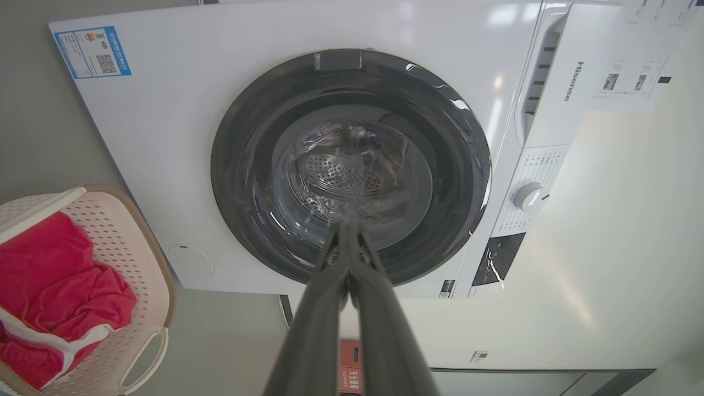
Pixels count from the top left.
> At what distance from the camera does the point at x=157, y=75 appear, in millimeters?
434mm
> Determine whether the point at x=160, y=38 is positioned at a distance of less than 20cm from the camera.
nope
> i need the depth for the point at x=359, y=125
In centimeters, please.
47.3cm
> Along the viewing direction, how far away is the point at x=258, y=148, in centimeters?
47.4cm
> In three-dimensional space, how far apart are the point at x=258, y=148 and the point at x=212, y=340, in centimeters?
82.4cm
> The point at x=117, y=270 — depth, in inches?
19.3in
